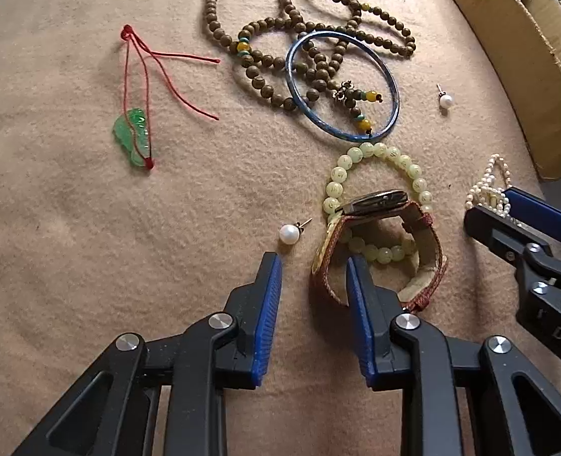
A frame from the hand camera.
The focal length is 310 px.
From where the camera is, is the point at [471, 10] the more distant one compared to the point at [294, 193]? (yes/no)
yes
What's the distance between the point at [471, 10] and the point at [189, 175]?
27.4cm
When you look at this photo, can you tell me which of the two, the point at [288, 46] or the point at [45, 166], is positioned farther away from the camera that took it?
the point at [288, 46]
